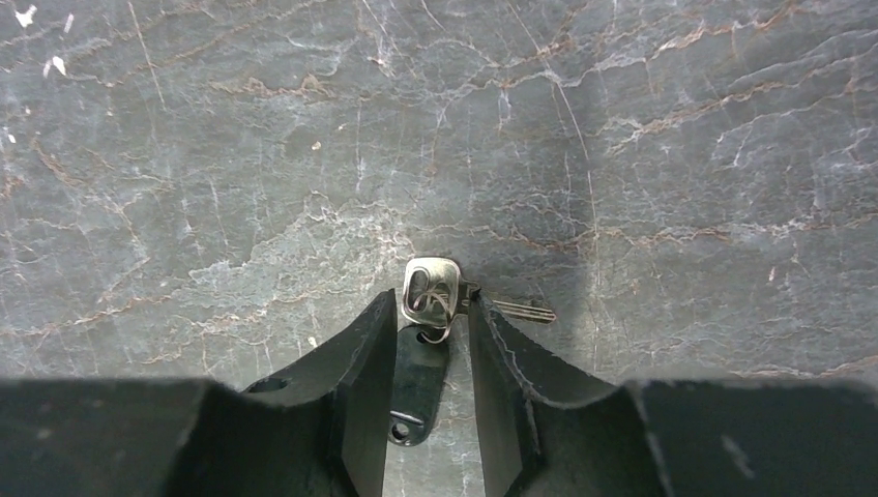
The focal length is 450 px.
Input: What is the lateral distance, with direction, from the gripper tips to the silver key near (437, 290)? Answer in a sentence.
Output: I'd say 0.2 centimetres right.
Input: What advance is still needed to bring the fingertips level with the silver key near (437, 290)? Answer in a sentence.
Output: It's 0.5 centimetres.
